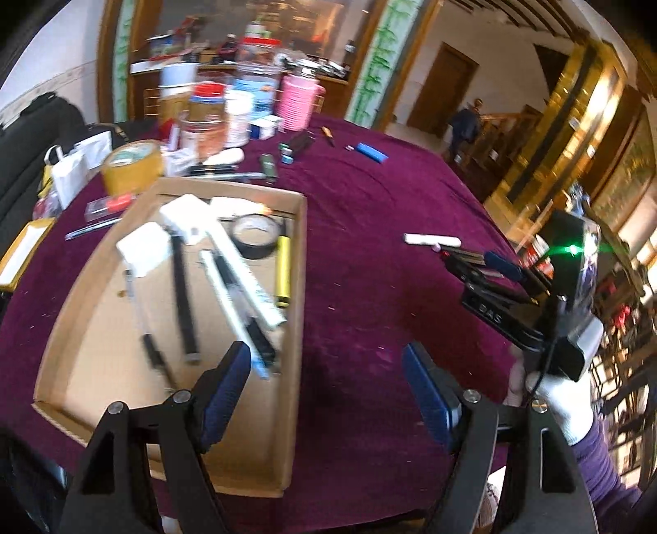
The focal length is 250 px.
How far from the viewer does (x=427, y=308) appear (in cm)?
29.4

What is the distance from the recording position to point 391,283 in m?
0.30

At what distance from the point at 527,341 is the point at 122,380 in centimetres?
31.2

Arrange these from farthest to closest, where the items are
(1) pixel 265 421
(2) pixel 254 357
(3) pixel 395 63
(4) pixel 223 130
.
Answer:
1. (3) pixel 395 63
2. (4) pixel 223 130
3. (2) pixel 254 357
4. (1) pixel 265 421

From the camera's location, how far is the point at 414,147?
0.73m

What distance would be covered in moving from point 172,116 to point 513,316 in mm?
531

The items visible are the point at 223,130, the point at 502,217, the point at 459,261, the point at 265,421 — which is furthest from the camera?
the point at 502,217

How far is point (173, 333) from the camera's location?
0.18 meters

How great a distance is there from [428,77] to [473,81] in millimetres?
1060

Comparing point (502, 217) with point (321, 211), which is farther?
point (502, 217)

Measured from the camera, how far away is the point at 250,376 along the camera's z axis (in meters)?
0.18

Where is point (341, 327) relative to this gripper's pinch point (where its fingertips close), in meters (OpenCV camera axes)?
(0.015, 0.017, 0.116)

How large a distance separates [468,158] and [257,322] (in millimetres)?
3661

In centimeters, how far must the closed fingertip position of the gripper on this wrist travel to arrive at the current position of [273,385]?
8.2

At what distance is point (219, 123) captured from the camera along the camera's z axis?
12.63 inches

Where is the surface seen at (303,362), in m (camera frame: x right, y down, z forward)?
(-0.021, 0.076, 0.213)

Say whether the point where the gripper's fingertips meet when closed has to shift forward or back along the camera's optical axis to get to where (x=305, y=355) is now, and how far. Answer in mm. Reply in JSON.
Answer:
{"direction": "forward", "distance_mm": 87}

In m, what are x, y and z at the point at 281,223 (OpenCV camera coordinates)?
(-0.055, -0.064, 0.299)

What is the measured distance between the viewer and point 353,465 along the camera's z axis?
0.536 ft

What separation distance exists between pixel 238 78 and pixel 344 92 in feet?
2.92

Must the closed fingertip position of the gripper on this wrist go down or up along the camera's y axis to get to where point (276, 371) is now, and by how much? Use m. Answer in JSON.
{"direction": "down", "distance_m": 0.041}

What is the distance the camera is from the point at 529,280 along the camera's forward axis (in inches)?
7.98

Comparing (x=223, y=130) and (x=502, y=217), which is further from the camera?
(x=502, y=217)

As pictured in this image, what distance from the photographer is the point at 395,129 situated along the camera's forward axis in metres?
3.65

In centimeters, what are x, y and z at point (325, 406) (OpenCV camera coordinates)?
(-0.1, 11.0, 19.3)

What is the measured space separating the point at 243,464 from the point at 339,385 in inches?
4.23
